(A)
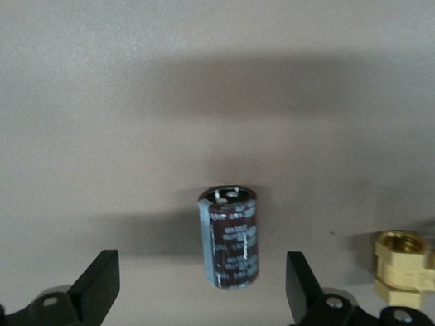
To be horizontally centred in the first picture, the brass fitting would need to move left.
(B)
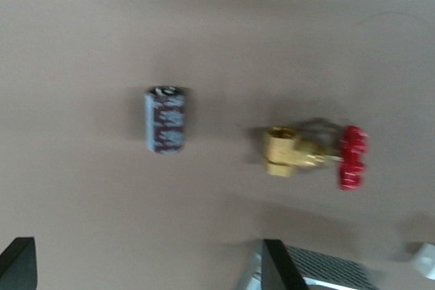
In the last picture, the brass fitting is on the right.
